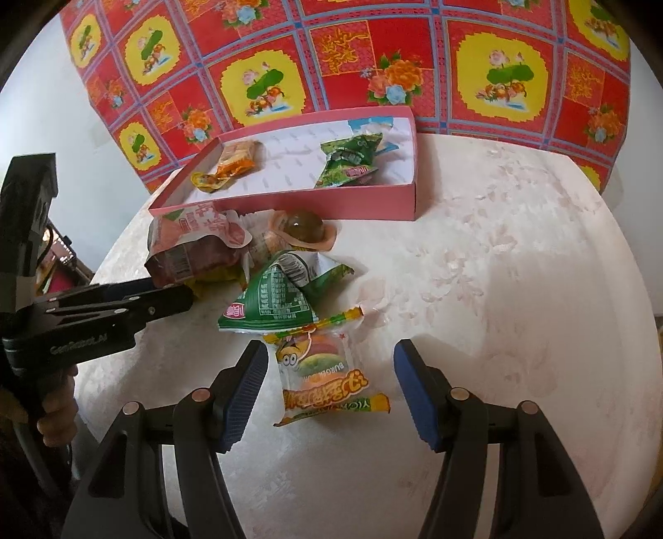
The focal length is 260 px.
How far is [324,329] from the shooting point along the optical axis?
0.122 meters

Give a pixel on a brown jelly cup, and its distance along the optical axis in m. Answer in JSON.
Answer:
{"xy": [303, 228], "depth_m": 0.169}

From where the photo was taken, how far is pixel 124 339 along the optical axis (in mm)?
93

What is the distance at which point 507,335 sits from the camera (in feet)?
0.376

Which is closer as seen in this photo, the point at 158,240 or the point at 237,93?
the point at 158,240

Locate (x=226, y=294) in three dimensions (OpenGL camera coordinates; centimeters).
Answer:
(-7.7, -1.2, -17.3)

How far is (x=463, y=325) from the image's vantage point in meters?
0.125

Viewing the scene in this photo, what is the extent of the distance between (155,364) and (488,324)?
8.93 inches

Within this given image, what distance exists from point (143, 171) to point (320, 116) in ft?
1.308

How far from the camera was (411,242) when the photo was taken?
0.544 feet

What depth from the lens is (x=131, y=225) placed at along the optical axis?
0.955ft

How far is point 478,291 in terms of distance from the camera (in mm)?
134

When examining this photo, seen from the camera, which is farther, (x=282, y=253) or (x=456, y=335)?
(x=282, y=253)

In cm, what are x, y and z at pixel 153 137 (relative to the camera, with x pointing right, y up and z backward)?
(-31.9, 25.1, -32.0)

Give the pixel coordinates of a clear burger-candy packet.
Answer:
(327, 373)

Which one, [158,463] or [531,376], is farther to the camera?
[531,376]

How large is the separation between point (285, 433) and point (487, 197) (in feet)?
0.720

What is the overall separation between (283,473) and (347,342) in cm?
7.8

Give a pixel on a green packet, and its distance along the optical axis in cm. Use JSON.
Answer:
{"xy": [282, 299], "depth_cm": 12.4}

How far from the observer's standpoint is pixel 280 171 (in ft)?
0.838
